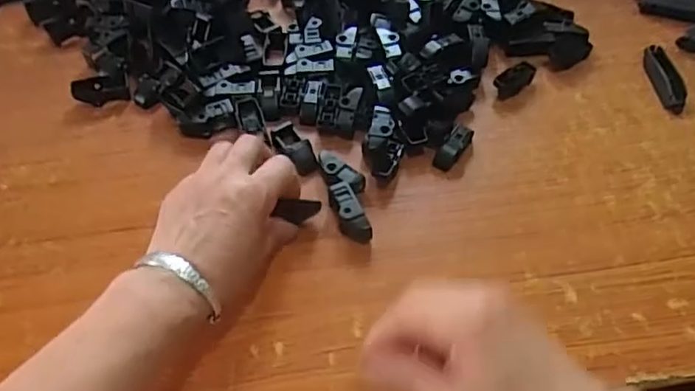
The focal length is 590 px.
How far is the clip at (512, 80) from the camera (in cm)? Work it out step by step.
Edge pixels: (497, 95), (536, 68)
Physical size ≈ 4.5 cm
Apparent size = sqrt((536 - 497)^2 + (95 - 68)^2) = 47 px
Depth = focal length * physical size / apparent size = 590 * 4.5 / 47 = 56.5 cm
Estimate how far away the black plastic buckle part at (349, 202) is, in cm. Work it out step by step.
Edge pixels: (332, 152), (358, 242)
Physical size ≈ 7.7 cm
Apparent size = sqrt((358 - 332)^2 + (242 - 152)^2) = 94 px
Depth = focal length * physical size / apparent size = 590 * 7.7 / 94 = 48.3 cm
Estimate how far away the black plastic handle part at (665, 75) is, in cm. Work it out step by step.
Edge pixels: (648, 46), (681, 111)
Physical size ≈ 6.9 cm
Apparent size = sqrt((681 - 648)^2 + (111 - 46)^2) = 73 px
Depth = focal length * physical size / apparent size = 590 * 6.9 / 73 = 55.8 cm
